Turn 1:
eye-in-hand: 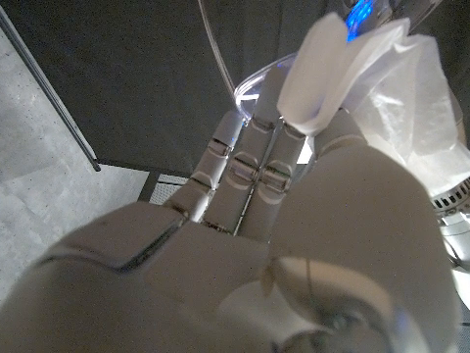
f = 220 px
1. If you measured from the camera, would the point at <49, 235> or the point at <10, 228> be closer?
The point at <10, 228>.
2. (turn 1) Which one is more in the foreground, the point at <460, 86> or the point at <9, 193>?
The point at <460, 86>.
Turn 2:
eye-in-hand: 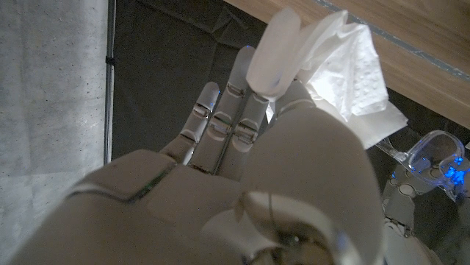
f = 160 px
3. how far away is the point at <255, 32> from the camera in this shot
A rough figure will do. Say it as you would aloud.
Fifty centimetres.
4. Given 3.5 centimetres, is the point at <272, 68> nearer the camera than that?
Nope.
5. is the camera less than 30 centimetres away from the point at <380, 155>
Nope.
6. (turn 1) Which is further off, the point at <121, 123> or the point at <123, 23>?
The point at <121, 123>.
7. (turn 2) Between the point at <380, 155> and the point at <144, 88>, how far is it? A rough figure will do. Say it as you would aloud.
Eighty-nine centimetres.
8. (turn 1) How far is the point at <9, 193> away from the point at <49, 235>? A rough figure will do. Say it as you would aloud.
Twenty-three centimetres.
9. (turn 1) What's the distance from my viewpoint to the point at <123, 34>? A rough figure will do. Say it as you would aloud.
Fifty-nine centimetres.
